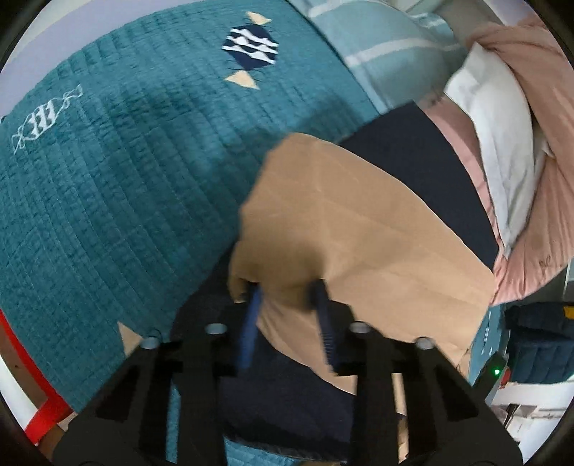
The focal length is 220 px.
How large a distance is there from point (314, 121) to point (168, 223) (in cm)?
18.6

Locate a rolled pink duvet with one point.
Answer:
(538,72)

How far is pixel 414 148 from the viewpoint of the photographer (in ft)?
0.467

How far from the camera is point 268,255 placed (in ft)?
0.389

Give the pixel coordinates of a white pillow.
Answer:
(502, 125)

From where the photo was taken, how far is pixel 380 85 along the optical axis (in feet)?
0.772

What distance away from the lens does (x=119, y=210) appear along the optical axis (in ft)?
0.476

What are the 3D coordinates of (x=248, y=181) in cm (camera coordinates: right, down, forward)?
(-3.7, -4.7, 19.8)

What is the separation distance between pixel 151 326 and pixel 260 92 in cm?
25.4

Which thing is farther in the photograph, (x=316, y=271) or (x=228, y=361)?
(x=316, y=271)

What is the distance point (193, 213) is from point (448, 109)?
300 mm

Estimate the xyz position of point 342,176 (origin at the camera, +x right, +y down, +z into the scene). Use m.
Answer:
(0.033, -0.034, 0.128)

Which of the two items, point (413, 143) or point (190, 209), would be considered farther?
point (190, 209)

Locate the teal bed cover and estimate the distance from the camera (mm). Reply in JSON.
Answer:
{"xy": [126, 179], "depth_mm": 149}

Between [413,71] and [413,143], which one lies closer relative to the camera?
[413,143]

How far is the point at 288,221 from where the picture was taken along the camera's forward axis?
118 millimetres

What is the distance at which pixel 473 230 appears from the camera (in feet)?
0.481

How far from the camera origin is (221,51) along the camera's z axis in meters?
0.183

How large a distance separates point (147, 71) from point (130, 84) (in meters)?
0.023

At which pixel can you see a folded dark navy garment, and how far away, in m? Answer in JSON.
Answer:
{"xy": [423, 154], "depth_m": 0.142}

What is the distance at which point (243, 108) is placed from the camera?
0.640ft
